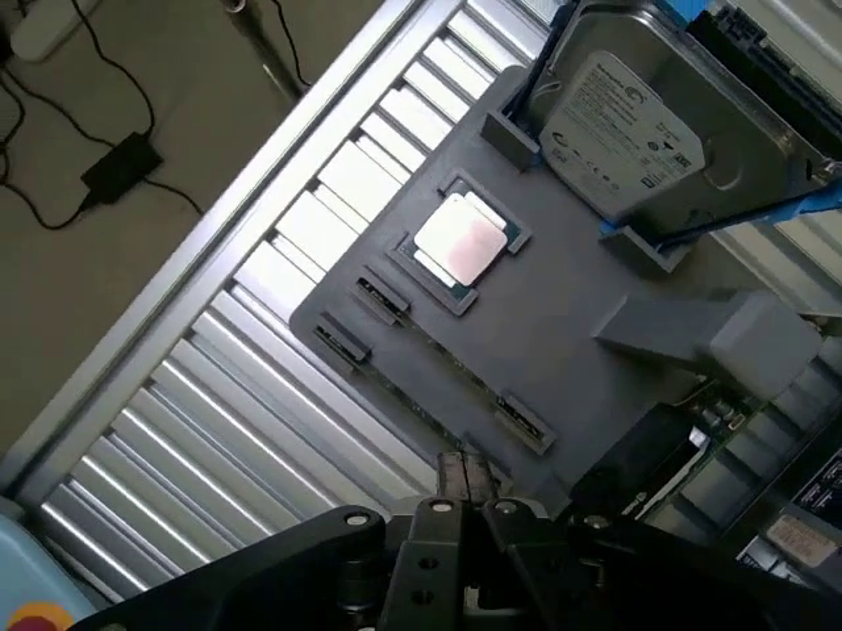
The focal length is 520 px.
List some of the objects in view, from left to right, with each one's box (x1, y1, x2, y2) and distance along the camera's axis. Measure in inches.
white power strip: [11, 0, 100, 62]; 46.5 in
black power adapter: [82, 133, 163, 209]; 46.8 in
metal pole: [221, 0, 303, 101]; 20.4 in
gray plastic tray: [291, 68, 759, 514]; 12.1 in
silver CPU processor: [413, 193, 507, 288]; 11.5 in
silver CPU processor: [528, 0, 839, 235]; 7.8 in

